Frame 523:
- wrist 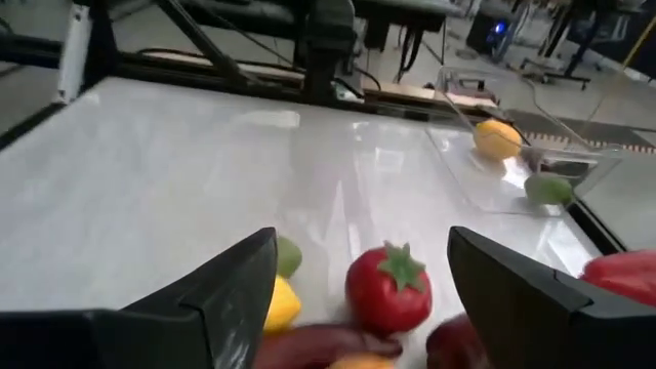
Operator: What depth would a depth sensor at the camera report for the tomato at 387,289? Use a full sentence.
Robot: From where the picture was taken, the tomato at 387,289 is about 25.1 cm away.
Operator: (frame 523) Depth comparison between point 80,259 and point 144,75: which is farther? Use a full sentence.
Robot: Between point 80,259 and point 144,75, the more distant from the lens is point 144,75.
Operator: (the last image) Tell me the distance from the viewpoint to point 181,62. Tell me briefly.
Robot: The distance from the camera to point 181,62 is 60.1 cm.
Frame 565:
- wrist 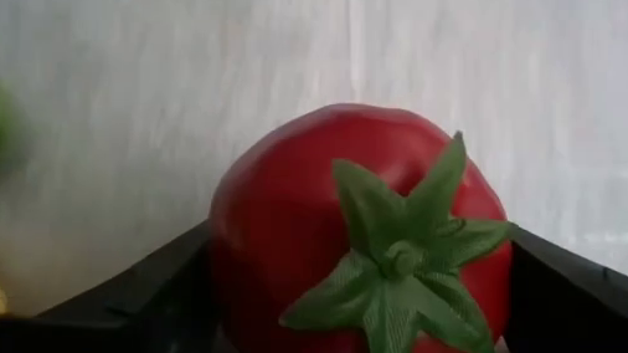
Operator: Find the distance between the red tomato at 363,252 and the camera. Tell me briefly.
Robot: The red tomato at 363,252 sits 7.1 cm from the camera.
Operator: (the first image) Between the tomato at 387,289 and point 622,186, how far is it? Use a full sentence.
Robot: The tomato at 387,289 lies at a distance from point 622,186 of about 305.8 cm.
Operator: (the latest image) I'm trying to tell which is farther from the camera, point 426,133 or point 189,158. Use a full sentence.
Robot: Out of point 426,133 and point 189,158, the one further from the camera is point 189,158.
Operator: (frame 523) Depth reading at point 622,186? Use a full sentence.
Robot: From where the picture was taken, point 622,186 is about 244.4 cm away.
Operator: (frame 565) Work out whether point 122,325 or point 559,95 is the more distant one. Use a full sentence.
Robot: In terms of distance to the camera, between point 122,325 and point 559,95 the larger belongs to point 559,95.
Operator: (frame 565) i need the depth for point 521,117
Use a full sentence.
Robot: Relative to the camera, point 521,117 sits at a depth of 14.7 cm.
